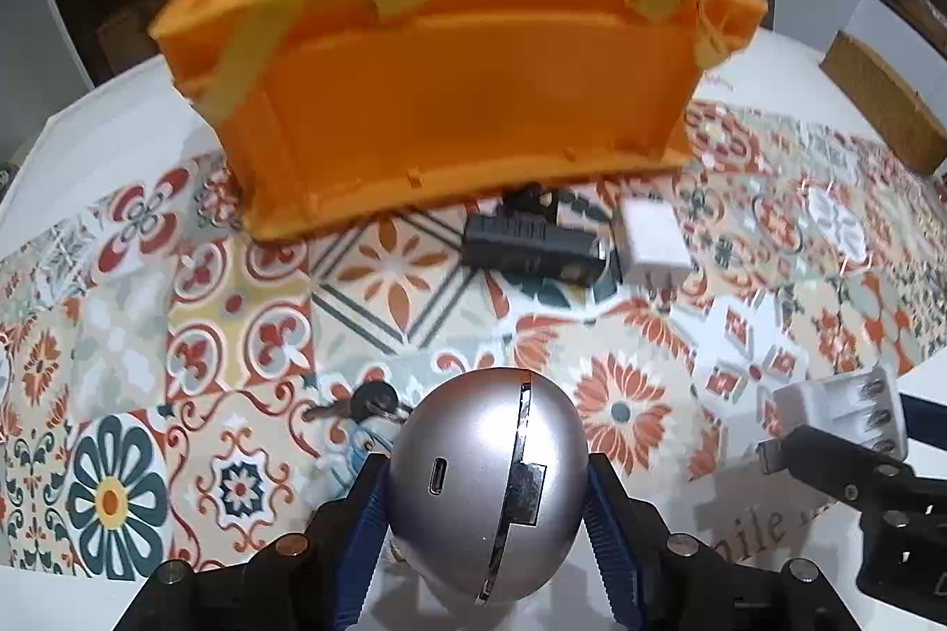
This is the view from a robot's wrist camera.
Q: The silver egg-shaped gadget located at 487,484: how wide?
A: It's about 4.9 cm across.
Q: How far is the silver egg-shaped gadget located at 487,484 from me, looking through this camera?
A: I'd estimate 9.5 cm.
